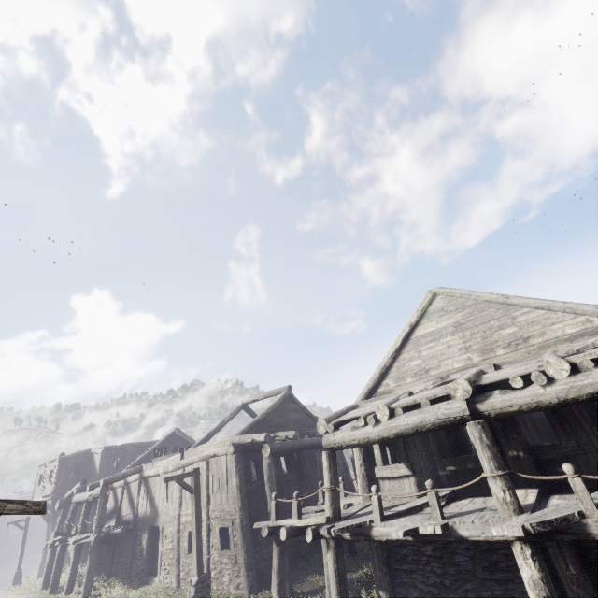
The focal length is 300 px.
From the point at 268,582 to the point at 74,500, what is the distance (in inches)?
604

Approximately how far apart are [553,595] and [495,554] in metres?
2.56

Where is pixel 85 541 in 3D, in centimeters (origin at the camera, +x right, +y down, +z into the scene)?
(-1205, 1368, 1688)

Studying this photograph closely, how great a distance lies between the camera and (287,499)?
10.4 m

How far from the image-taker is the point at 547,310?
8312mm

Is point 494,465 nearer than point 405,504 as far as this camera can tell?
Yes

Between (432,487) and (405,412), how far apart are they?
5.97 feet

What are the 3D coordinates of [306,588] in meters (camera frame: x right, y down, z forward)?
(0.30, 11.07, 11.45)

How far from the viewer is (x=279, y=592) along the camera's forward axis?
884cm

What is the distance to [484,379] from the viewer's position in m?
7.50

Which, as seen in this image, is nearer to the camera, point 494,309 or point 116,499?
point 494,309

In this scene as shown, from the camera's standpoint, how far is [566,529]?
531 centimetres

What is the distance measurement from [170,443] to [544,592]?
27334mm

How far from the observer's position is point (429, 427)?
7363 mm

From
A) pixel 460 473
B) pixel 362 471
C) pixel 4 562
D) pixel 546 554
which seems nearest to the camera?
pixel 546 554

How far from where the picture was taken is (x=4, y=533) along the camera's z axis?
52.0 meters

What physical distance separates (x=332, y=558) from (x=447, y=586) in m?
3.09

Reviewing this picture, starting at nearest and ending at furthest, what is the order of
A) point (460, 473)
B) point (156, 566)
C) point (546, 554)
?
1. point (546, 554)
2. point (460, 473)
3. point (156, 566)

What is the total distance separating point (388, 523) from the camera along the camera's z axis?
7199 mm

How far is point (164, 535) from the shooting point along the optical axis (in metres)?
16.0

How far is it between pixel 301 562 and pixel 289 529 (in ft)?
21.8

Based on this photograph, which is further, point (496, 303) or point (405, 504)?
point (496, 303)

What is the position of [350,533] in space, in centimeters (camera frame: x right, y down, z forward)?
(134, 605, 773)
